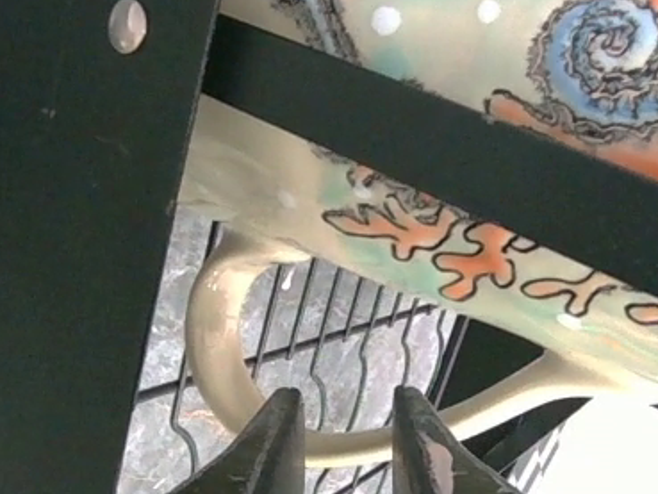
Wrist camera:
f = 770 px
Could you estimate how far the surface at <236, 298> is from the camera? Approximately 17.7 cm
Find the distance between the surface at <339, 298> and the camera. Approximately 27.9 cm
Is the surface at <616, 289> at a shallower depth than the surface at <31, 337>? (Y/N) Y
